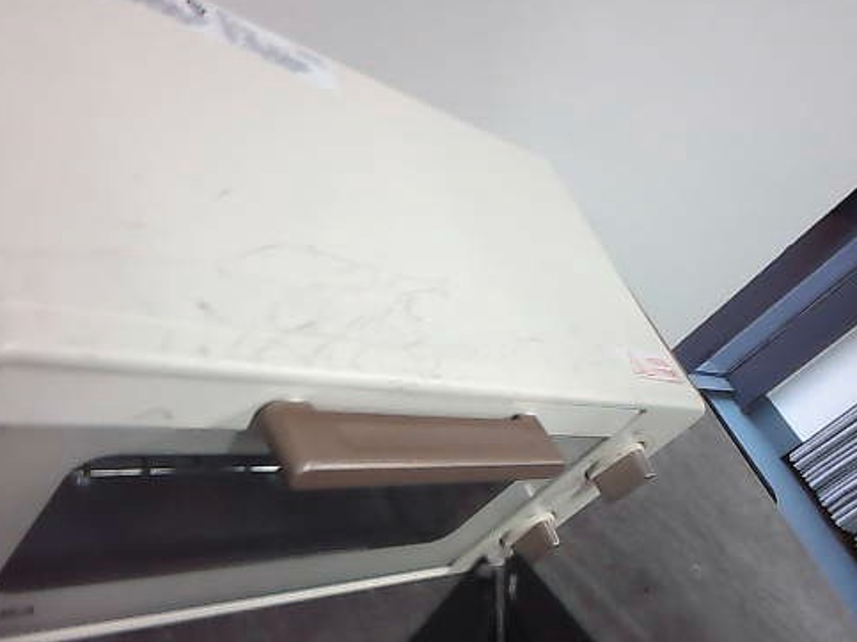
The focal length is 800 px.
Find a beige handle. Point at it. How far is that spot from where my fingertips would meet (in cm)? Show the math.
Where the fingertips would meet: at (507, 581), depth: about 12.3 cm
Beige handle: at (408, 446), depth: about 27.2 cm
Forward = object depth - fingertip depth = 27.2 - 12.3 = 14.9 cm
Right of the fingertips: about -3.2 cm
Down from the fingertips: about -1.0 cm
Distance = sqrt(forward^2 + right^2 + down^2) = sqrt(14.9^2 + (-3.2)^2 + (-1.0)^2) = 15.3 cm
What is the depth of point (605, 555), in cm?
68.2
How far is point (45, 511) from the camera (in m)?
0.25
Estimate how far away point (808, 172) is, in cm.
132.1
